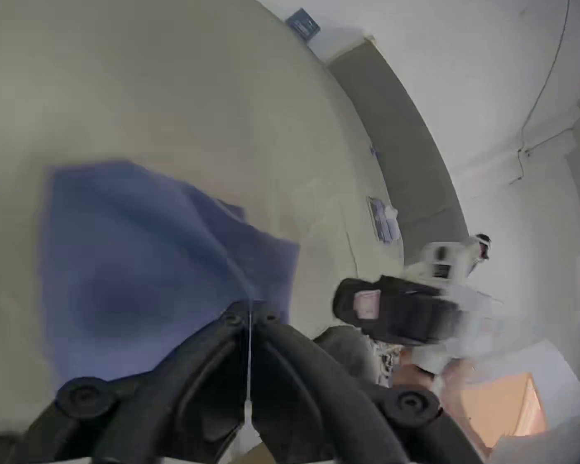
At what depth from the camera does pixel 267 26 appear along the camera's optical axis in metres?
0.573

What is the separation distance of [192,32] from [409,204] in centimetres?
92.2

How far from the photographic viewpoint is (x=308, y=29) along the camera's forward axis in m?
0.907

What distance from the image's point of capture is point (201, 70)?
0.835 ft

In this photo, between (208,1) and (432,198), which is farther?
(432,198)

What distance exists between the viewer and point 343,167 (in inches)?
24.30

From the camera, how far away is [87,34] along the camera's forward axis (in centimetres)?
11.5

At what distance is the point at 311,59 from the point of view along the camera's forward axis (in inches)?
33.20

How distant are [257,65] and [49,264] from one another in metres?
0.484

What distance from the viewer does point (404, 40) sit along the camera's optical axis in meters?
1.036

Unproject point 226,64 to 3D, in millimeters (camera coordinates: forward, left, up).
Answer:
(307, 97, 273)

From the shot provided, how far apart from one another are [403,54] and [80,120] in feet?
5.756

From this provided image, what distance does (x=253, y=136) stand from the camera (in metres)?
0.313

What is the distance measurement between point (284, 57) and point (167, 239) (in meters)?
0.644

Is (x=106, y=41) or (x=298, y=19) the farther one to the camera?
(x=298, y=19)

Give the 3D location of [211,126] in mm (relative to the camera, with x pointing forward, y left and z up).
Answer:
(248, 91, 125)

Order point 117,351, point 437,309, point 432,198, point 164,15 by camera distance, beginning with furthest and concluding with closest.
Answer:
point 432,198, point 164,15, point 437,309, point 117,351

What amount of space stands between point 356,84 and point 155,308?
1.247m

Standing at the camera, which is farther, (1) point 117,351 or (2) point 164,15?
(2) point 164,15

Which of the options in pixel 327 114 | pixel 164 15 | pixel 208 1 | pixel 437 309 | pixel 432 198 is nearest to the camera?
pixel 437 309

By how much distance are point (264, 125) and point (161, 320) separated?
31.1cm

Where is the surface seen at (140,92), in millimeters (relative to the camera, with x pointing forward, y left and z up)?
(171, 145, 137)

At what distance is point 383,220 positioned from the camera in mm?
806
